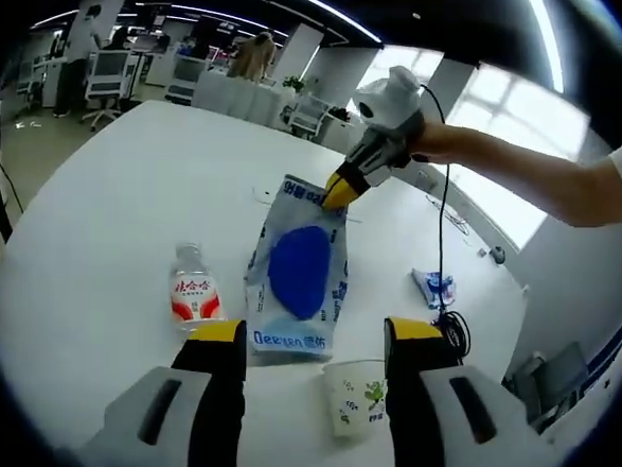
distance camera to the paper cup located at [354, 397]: 16.5 cm
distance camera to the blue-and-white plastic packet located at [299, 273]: 25.7 cm
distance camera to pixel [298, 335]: 23.6 cm
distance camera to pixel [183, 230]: 29.0 cm
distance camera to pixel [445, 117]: 224.6 cm
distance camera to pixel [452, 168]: 224.3 cm
